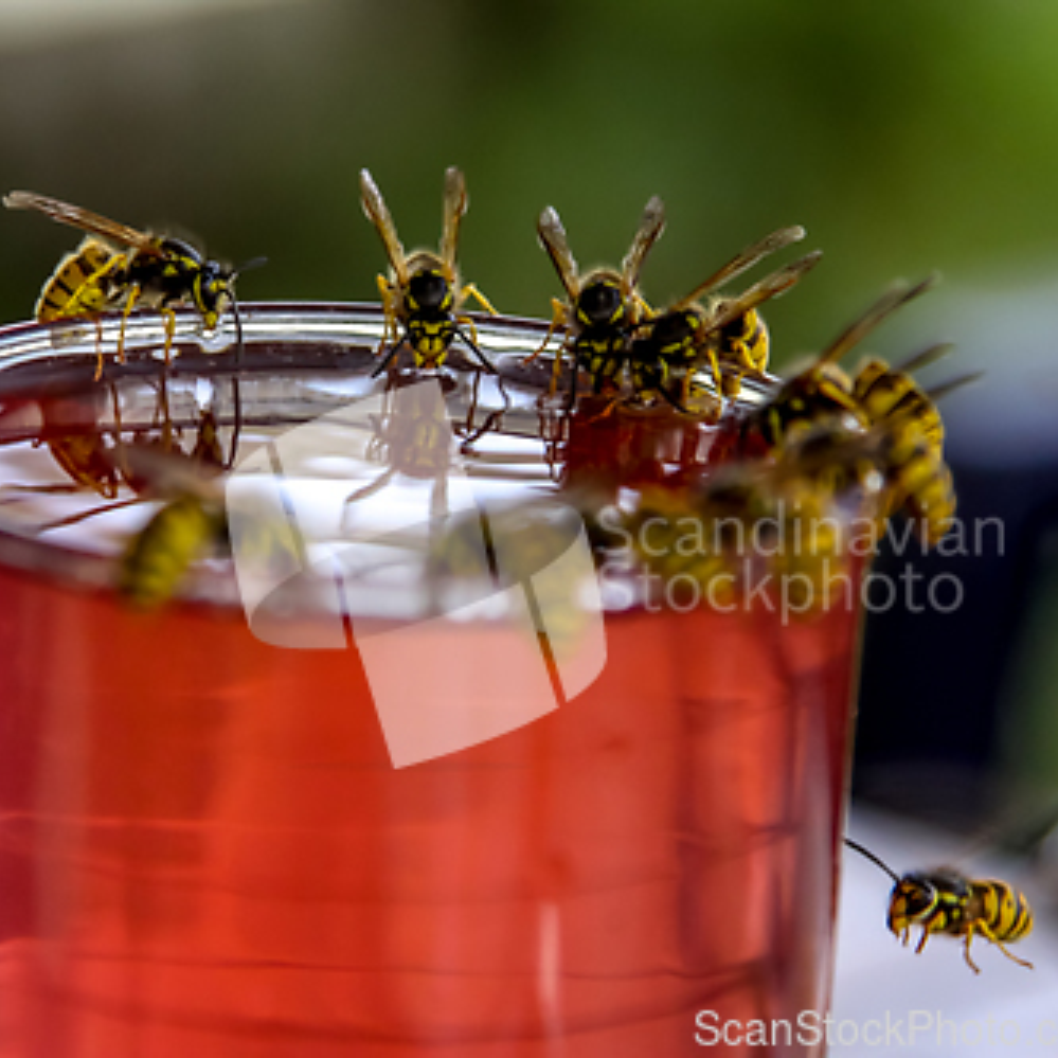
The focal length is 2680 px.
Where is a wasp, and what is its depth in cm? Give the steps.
Position in the image: (128, 274)
Opposite edges: (4, 204), (236, 306)
Size in the image = √((236 − 4)² + (306 − 204)²) = 253 px
True size ≈ 1.6 cm
Depth = focal length × true size ÷ size in the image = 2680 × 1.6 ÷ 253 = 16.9 cm
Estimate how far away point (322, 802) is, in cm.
12.3
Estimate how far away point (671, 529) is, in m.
0.13
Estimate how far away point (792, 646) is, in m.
0.13
